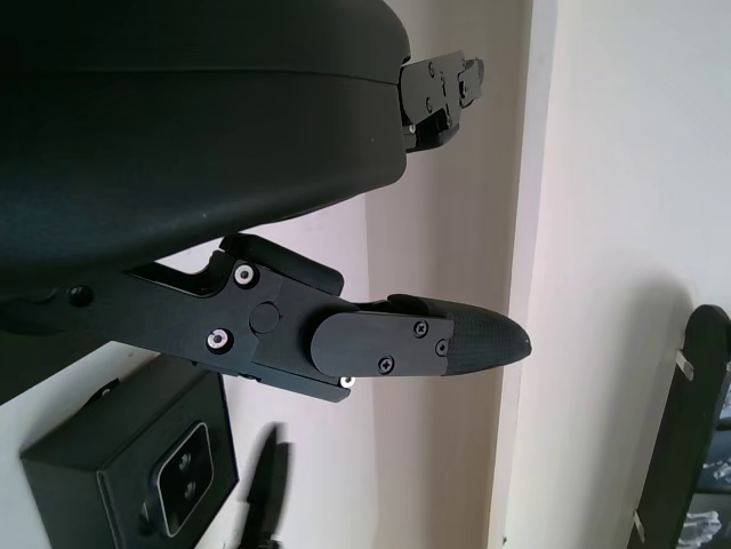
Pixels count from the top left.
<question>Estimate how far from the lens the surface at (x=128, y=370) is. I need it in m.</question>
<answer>Along the camera's viewing axis, the surface at (x=128, y=370) is 0.209 meters out.</answer>
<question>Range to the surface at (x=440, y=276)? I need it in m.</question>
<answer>The distance between the lens and the surface at (x=440, y=276) is 0.607 meters.</answer>
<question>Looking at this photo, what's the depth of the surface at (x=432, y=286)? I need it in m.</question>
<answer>Along the camera's viewing axis, the surface at (x=432, y=286) is 0.615 meters out.</answer>
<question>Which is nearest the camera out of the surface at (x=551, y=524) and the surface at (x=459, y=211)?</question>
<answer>Of the surface at (x=551, y=524) and the surface at (x=459, y=211), the one in front from the camera's view is the surface at (x=459, y=211).</answer>
